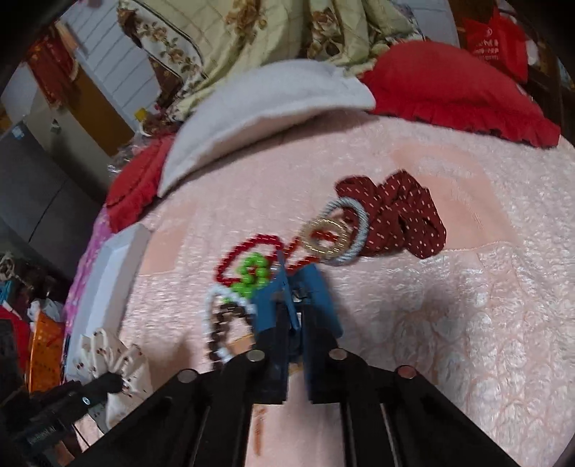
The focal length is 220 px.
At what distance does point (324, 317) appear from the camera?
0.445 feet

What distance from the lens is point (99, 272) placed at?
1.236 feet

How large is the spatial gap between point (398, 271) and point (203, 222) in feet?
0.824

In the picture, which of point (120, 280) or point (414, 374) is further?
point (120, 280)

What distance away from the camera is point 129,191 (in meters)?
0.392

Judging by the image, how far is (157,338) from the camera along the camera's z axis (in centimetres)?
21.6

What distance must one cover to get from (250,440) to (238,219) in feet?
0.768

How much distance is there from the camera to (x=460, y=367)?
0.327 ft

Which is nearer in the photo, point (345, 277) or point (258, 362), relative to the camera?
point (258, 362)

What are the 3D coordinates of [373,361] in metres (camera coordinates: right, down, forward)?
(0.056, 0.072, 0.130)

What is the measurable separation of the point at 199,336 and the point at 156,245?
0.676ft

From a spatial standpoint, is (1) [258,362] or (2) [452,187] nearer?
(1) [258,362]

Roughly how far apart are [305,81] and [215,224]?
23.9 cm

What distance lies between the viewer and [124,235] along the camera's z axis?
0.359 m

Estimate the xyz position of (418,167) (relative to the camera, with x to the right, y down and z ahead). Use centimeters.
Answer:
(13.8, -9.4, 19.5)

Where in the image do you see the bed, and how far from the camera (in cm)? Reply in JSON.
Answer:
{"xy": [449, 323], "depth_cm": 11.9}

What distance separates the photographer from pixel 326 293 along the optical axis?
14.6 centimetres

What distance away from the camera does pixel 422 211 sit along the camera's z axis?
14.6 cm
